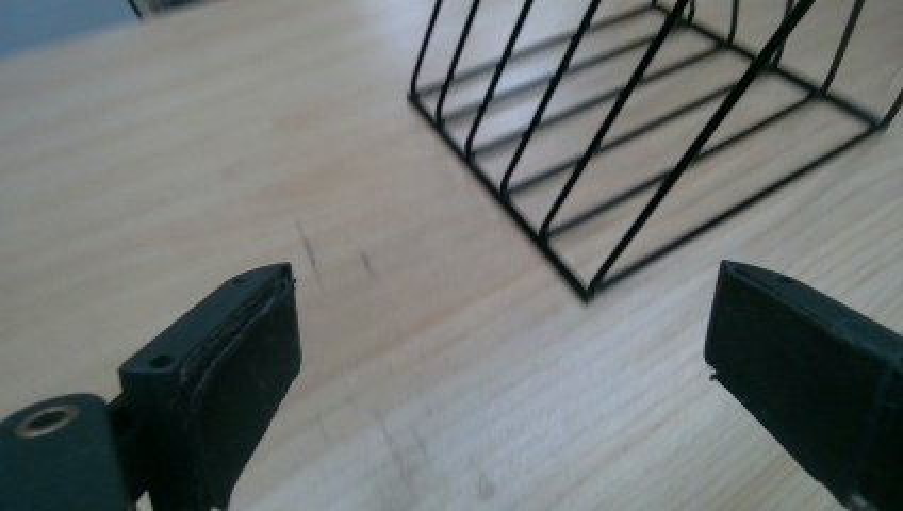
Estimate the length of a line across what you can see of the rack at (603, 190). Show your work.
Real span ≈ 19.2 cm
Edges: (452, 150), (844, 150)
Span in the image = 844 − 452 = 392 px
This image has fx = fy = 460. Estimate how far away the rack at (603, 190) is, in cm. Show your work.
Distance from the camera = focal length × real span / span in the image = 460 × 19.2 / 392 = 22.5 cm
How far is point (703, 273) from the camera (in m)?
0.188
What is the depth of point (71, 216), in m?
0.229
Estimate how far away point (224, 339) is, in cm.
6.8
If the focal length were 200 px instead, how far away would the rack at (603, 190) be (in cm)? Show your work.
Distance from the camera = focal length × real span / span in the image = 200 × 19.2 / 392 = 9.8 cm
